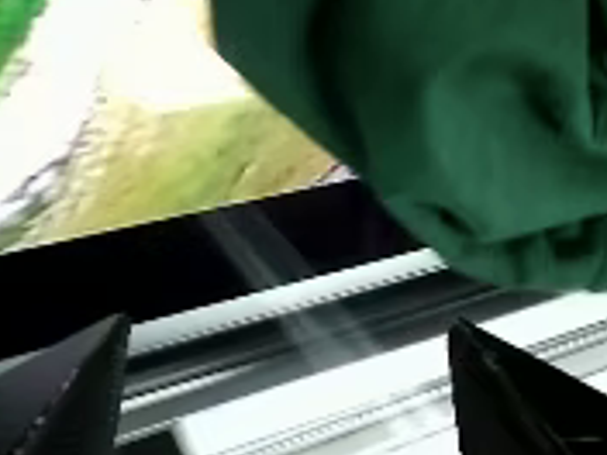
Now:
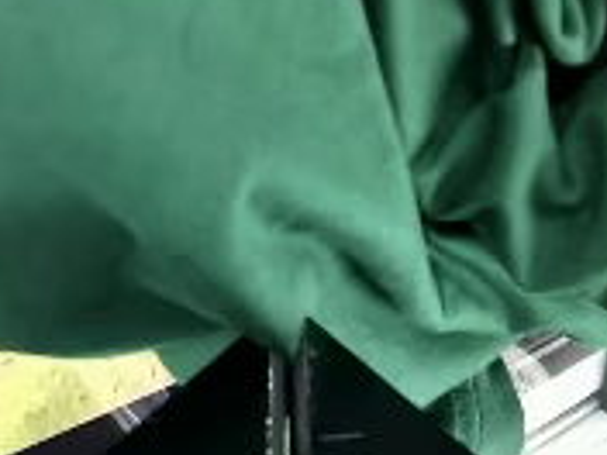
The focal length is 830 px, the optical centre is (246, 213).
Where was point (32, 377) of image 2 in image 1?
[225, 142]
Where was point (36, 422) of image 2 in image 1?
[222, 181]
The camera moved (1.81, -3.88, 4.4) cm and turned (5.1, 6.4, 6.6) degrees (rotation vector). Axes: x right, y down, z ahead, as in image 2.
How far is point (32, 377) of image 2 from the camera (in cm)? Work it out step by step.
Same point in image 1: (225, 142)
Lens distortion: small
Without the rotation = (225, 142) rotated by (-5.1, -6.4, -6.6) degrees = (128, 224)
Disparity in y = 224 - 377 = -153 px
Pixels from centre = 224 - 213 = 11 px
Depth = (focal length * move down - pixels from centre * move ahead) / disparity = (830 * (-3.88) - 11 * 4.4) / (-153) = (-3220.4 - 48.4) / (-153) = -3268.8 / (-153) = 21.4 cm
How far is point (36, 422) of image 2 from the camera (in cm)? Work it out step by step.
Same point in image 1: (222, 181)
Lens distortion: small
Without the rotation = (222, 181) rotated by (-5.1, -6.4, -6.6) degrees = (129, 263)
Disparity in y = 263 - 422 = -159 px
Pixels from centre = 263 - 213 = 50 px
Depth = (focal length * move down - pixels from centre * move ahead) / disparity = (830 * (-3.88) - 50 * 4.4) / (-159) = (-3220.4 - 220) / (-159) = -3440.4 / (-159) = 21.6 cm
